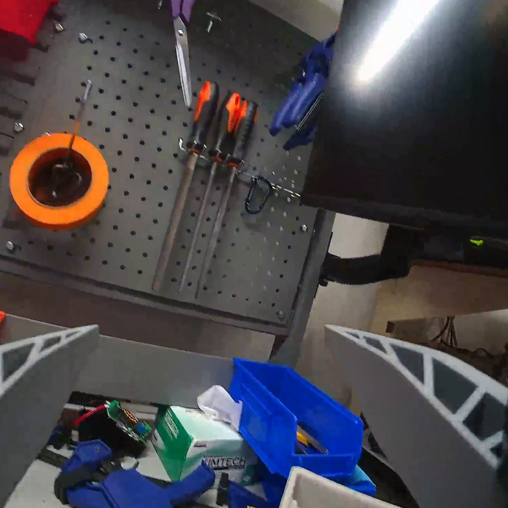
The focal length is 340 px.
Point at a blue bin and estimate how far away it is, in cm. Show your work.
Position in the image: (275, 401)
Edge pixels: (241, 414), (362, 434)
Span in the image = √((362 - 241)² + (434 - 414)²) = 123 px
Actual span ≈ 15.1 cm
Depth = focal length · actual span / span in the image = 340 · 15.1 / 123 = 41.7 cm
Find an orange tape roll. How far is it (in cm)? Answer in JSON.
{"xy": [28, 176], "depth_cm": 38.4}
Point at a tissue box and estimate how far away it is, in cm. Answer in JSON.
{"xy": [186, 437], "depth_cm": 41.0}
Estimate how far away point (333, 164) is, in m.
0.355
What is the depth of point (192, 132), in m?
0.477
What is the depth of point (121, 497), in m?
0.317
